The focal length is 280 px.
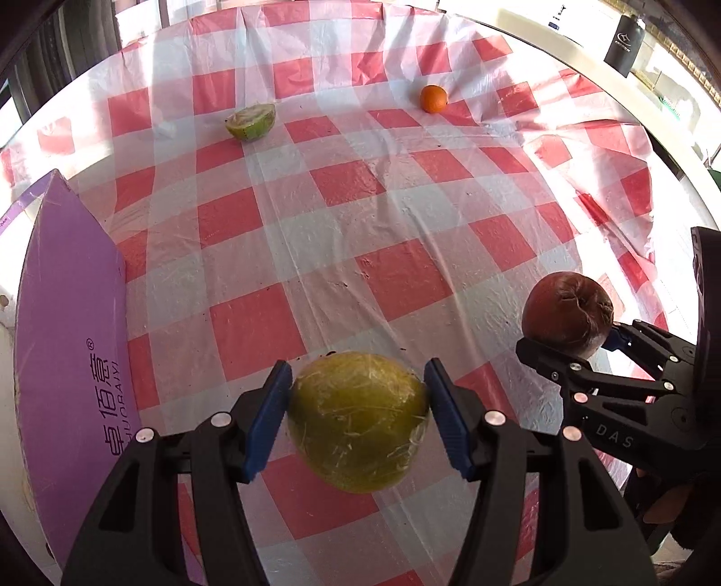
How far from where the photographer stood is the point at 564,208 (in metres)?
0.278

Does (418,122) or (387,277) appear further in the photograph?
(418,122)

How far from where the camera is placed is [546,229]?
9.89 inches

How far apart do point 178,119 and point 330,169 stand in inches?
8.45

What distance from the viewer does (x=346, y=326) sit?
183 millimetres

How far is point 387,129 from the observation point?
0.299 m

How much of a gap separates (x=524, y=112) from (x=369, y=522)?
0.493m

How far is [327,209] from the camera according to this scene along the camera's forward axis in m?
0.228

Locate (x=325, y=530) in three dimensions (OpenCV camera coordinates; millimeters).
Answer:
(-20, 141, 123)

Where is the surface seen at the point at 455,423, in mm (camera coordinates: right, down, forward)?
(29, 39, 75)

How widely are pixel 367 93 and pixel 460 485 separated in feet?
1.510

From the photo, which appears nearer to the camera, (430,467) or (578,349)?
(578,349)

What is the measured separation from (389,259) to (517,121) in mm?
334

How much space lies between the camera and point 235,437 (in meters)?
0.067

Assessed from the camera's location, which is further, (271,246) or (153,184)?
(153,184)

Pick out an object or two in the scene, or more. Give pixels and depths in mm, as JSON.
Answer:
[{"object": "checked counter", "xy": [360, 216], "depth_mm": 227}, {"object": "wrapped yellow-green citrus", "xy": [358, 421], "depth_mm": 85}]

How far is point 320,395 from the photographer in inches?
3.55

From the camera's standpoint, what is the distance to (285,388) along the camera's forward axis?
0.327 ft
